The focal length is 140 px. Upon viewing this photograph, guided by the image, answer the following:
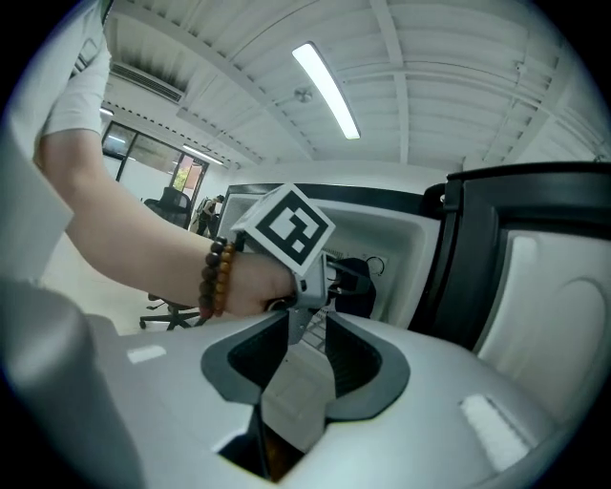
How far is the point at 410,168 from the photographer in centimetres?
180.4

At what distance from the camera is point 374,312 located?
0.288 meters

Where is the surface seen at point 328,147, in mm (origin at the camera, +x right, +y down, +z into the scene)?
(382, -1766, 2399)

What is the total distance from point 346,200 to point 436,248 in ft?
0.333

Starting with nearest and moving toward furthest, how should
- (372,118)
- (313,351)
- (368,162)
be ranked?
(313,351), (372,118), (368,162)

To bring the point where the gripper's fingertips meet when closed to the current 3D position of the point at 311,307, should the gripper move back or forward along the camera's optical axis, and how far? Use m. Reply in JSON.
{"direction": "forward", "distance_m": 0.028}

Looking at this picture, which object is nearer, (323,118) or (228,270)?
(228,270)

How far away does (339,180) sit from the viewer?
2.424 m

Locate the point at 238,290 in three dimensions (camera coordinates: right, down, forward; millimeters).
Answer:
(-65, 45, 121)

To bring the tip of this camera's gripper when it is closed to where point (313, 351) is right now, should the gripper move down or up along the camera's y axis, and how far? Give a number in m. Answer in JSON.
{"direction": "down", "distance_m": 0.261}

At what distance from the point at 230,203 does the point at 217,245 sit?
0.772 ft

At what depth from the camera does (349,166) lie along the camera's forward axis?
93.31 inches

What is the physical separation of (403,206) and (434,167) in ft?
8.500

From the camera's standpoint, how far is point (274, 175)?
3.342m

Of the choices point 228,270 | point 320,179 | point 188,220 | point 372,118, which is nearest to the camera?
point 228,270

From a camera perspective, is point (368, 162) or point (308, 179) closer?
point (368, 162)

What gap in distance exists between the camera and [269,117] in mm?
1952

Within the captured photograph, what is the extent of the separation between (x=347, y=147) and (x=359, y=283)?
2.726 meters

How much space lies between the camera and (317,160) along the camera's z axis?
2.785 metres

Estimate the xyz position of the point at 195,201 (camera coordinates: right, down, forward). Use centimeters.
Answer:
(-348.6, -126.1, 367.8)

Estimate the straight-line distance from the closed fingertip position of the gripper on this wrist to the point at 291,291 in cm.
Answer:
3.0

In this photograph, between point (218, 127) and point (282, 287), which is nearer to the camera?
point (282, 287)

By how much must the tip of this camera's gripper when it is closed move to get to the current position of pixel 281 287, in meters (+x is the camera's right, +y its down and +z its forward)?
(-0.019, -0.011, 0.024)

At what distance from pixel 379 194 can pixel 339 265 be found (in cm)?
8.9

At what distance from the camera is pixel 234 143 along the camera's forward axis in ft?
9.454

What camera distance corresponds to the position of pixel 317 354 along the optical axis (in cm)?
34.4

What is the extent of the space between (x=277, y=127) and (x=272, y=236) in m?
2.959
